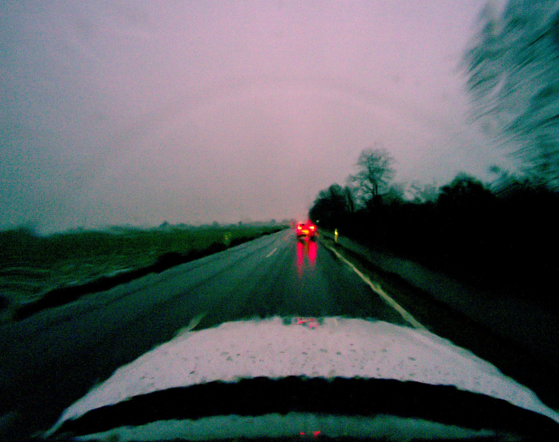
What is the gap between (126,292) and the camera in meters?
6.94

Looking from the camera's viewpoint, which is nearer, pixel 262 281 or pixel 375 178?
pixel 262 281

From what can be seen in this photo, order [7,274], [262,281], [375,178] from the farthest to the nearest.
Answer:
[375,178] → [7,274] → [262,281]

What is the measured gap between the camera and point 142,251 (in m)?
30.0

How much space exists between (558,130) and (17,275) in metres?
24.6

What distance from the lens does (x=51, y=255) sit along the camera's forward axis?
3084 cm

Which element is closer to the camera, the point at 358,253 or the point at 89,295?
the point at 89,295

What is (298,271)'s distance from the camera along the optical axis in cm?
791

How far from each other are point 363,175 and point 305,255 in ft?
62.2

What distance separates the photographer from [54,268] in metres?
18.8

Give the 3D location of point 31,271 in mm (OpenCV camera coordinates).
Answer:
(-15798, 3207, 17788)

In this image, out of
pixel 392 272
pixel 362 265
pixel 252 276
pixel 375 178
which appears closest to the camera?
pixel 252 276

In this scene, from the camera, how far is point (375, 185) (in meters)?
36.7

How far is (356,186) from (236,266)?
33361 millimetres

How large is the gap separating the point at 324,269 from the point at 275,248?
26.2 feet

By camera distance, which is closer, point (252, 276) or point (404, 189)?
point (252, 276)

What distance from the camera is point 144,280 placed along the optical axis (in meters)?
8.48

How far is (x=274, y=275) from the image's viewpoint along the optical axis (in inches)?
294

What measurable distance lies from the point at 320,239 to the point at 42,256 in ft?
101

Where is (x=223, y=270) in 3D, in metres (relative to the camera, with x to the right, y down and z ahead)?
(-1.82, 1.67, 8.79)

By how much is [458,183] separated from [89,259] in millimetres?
56726

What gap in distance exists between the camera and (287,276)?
24.4 feet

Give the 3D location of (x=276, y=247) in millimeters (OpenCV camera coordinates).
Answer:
(-98, 1628, 15874)
